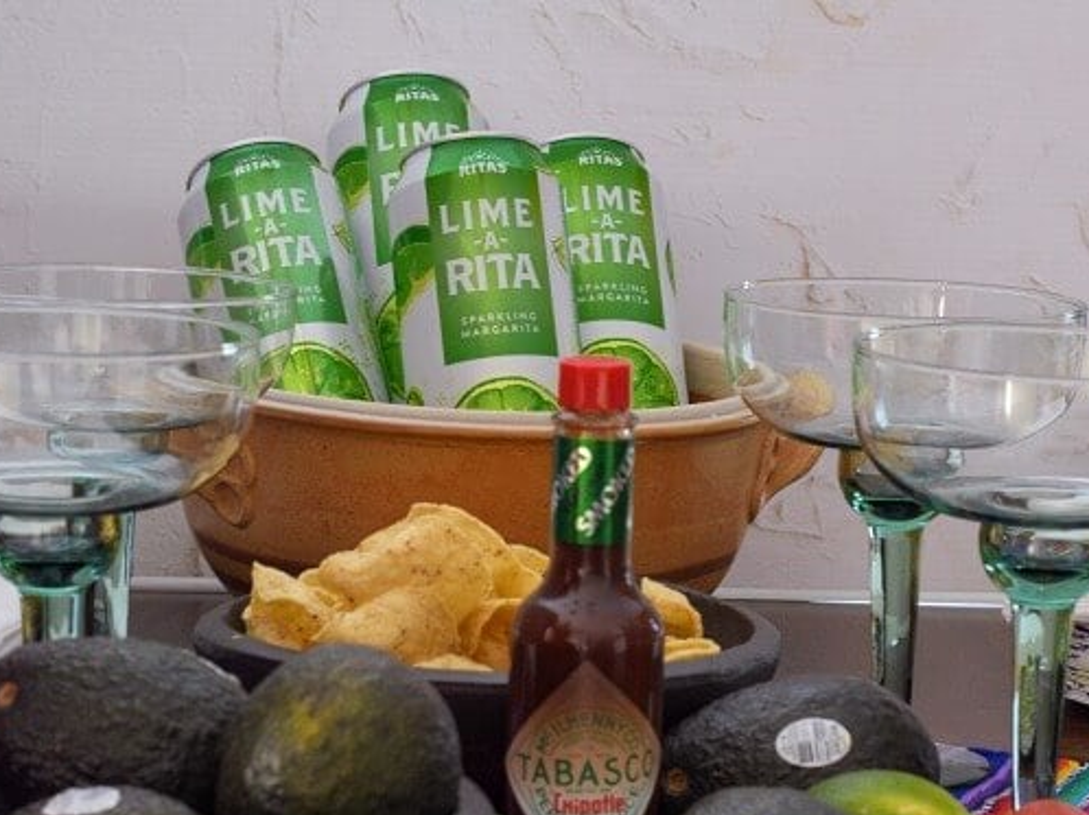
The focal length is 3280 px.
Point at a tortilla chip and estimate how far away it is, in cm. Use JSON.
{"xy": [414, 564], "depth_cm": 114.8}
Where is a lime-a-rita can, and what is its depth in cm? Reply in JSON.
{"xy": [379, 164], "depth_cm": 149.2}
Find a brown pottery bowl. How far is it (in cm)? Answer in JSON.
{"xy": [486, 477], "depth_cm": 135.4}
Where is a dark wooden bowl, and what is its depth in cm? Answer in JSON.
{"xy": [490, 689], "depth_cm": 108.1}
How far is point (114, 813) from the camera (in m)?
0.914
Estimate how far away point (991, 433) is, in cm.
110.7
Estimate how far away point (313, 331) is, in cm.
143.7
